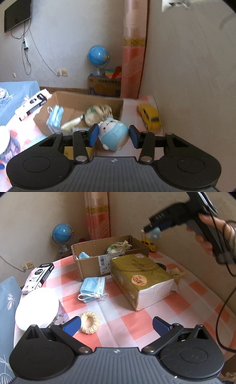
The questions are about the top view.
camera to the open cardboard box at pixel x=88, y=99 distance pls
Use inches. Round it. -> ~13 inches
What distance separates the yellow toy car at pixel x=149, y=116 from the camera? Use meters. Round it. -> ~0.30 meters
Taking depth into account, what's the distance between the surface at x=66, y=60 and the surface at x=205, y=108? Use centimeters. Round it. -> ~133 centimeters
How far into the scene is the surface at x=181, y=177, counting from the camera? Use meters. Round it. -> ~0.04 meters
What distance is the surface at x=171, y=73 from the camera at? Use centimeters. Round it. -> ~28 centimeters
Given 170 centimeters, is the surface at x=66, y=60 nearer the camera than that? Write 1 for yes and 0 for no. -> 1
